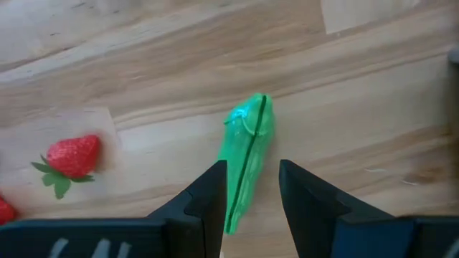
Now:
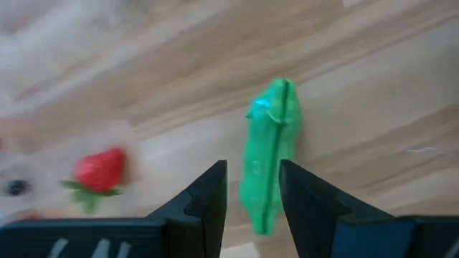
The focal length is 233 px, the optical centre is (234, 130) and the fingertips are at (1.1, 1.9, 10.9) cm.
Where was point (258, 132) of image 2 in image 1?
[233, 139]
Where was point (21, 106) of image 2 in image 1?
out of view
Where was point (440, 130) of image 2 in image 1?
[393, 155]
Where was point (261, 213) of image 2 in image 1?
[229, 214]
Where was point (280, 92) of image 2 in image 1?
[257, 106]
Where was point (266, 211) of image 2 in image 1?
[232, 212]
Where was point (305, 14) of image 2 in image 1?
[291, 34]
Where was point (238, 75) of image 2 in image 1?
[221, 82]
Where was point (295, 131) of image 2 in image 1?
[267, 142]
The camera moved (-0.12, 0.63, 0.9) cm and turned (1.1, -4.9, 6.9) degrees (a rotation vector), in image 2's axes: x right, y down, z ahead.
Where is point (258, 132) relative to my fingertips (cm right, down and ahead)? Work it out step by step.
Match in image 1: (233, 139)
Lens distortion: small
With the camera's turn undone = (233, 139) rotated by (-1.1, 4.9, -6.9) degrees = (254, 142)
Parallax in y = 142 - 132 = 10 px
Pixels from centre = 142 - 130 = 12 px
Depth = (focal length · move down - pixels from centre · move ahead) / parallax = (233 · 0.63 - 12 · 0.9) / 10 = (146.79 - 10.8) / 10 = 135.99 / 10 = 13.6 cm
Right of the camera = (x - centre x) · depth / focal length = (258 - 234) · 13.6 / 233 = 1.4 cm
Down from the camera = (y - centre y) · depth / focal length = (132 - 130) · 13.6 / 233 = 0.1 cm
From the fingertips = (right, down, depth) - fingertips = (1.4, 0.1, 13.6) - (1.1, 1.9, 10.9) = (0.3, -1.8, 2.7) cm
Is that point where the fingertips would close? no
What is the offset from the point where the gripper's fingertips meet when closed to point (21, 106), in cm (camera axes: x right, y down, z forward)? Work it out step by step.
Match in image 1: out of view, so can't triangulate
Depth by eye ≈ 20.6 cm
Right of the camera ≈ -19.1 cm
Down from the camera ≈ -2.1 cm
From the fingertips = (right, down, depth) - fingertips = (-19.1, -2.1, 20.6) - (1.1, 1.9, 10.9) = (-20.2, -4.0, 9.7) cm
Is that point where the fingertips would close? no
